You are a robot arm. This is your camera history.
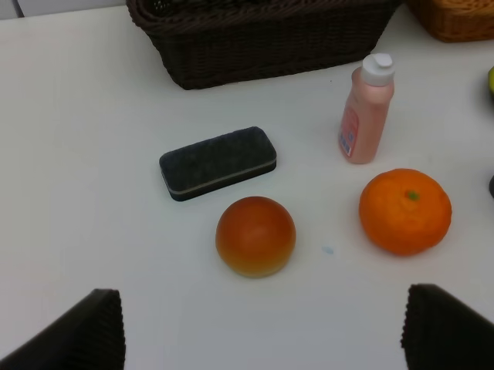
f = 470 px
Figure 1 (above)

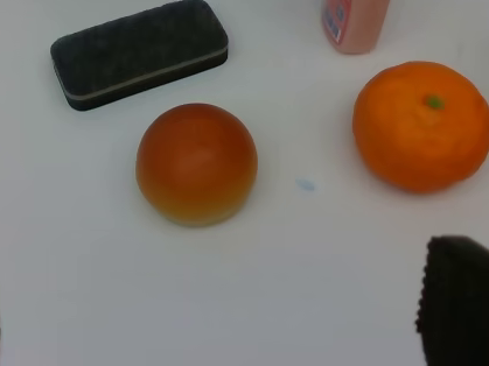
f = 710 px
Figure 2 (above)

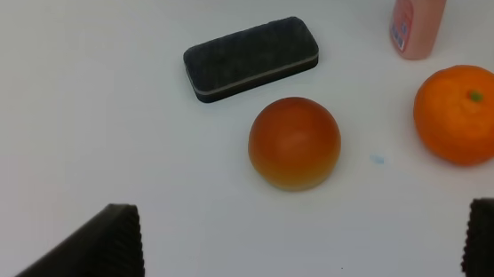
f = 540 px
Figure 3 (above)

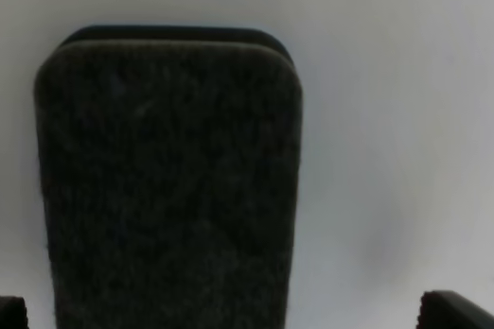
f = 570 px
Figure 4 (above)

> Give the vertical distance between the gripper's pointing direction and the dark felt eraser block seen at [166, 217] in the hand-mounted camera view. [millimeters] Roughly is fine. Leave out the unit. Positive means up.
27
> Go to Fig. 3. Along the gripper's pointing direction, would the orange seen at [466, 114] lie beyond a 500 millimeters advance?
No
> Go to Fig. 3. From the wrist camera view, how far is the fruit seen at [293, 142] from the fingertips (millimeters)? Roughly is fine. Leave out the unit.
214
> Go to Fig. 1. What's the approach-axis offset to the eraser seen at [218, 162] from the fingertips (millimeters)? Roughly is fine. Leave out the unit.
293
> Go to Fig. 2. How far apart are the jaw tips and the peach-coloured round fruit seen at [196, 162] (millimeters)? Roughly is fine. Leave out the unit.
214
